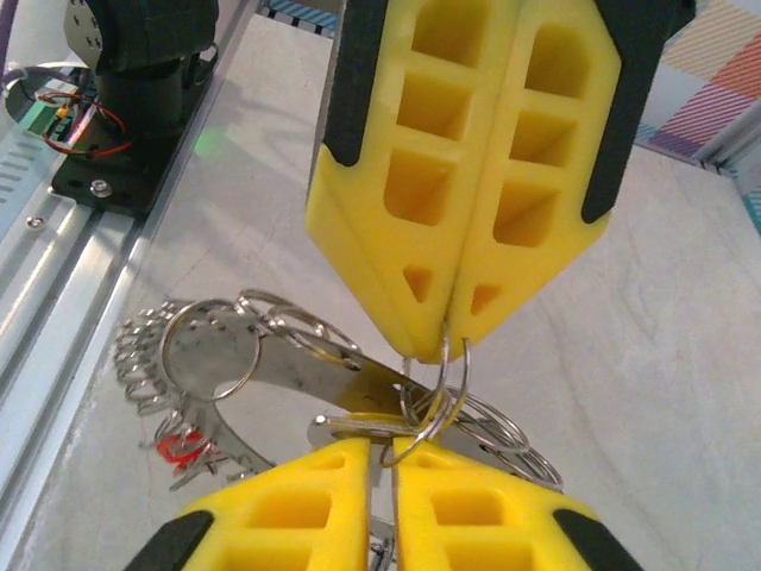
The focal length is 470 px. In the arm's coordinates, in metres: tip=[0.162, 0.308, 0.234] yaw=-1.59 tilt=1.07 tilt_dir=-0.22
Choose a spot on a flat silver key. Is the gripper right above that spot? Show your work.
Flat silver key: at (351, 424)
Going straight down, the gripper lands at: (251, 546)
Offset right in the picture ≈ -0.004 m
Offset up in the picture ≈ 0.009 m
Picture right, in the arm's axes = (cos(yaw), sin(yaw)) = (cos(-1.59), sin(-1.59)) = (-0.019, -1.000)
Picture up, in the arm's axes = (-sin(yaw), cos(yaw)) = (1.000, -0.019)
Move = offset right * picture right + offset up * picture up = -0.004 * (-0.019, -1.000) + 0.009 * (1.000, -0.019) = (0.009, 0.004) m
Target = tip + move = (0.162, 0.308) + (0.009, 0.004) = (0.171, 0.312) m
Distance to move = sqrt(0.009^2 + 0.004^2) = 0.010 m
Lined up (within 0.02 m)? 0.010 < 0.02, so yes
